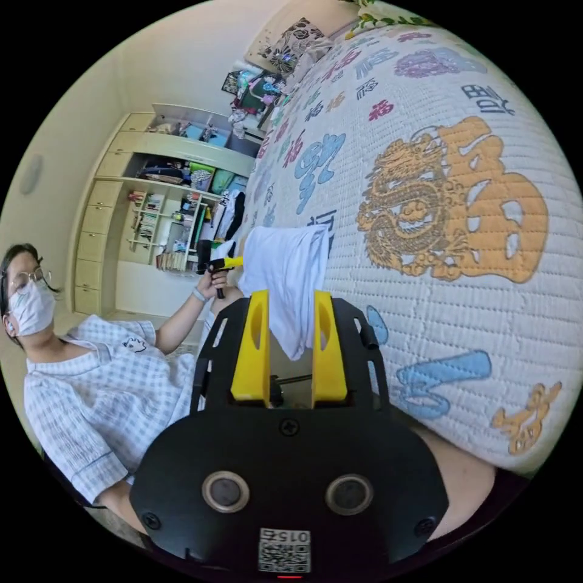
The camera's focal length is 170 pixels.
depth at the surface at 143,268 ... 202 cm
camera-to-surface at 161,311 distance ... 228 cm
camera range to the surface at 421,272 ... 10 cm
the surface at 325,153 depth (from camera) ... 22 cm
the surface at 162,221 camera range ... 200 cm
nearest to cam (the surface at 351,267|the surface at 333,311) ... the surface at 333,311
